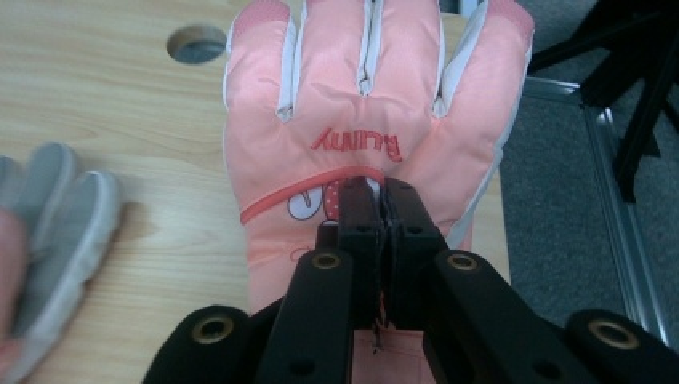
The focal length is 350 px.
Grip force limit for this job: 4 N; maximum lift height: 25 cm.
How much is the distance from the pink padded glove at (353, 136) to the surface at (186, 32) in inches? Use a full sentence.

The segment joining the pink padded glove at (353, 136) and the surface at (186, 32) has a length of 10 inches.

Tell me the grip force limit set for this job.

The grip force limit is 4 N.

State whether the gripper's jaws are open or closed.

Closed, or nearly so

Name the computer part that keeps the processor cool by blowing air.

The fan

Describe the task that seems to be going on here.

The gripper seems to be handling a pair of pink gloves on a wooden table.

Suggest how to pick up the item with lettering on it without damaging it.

Pinch the fabric gently

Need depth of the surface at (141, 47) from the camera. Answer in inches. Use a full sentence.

Along the camera's viewing axis, the surface at (141, 47) is 11 inches out.

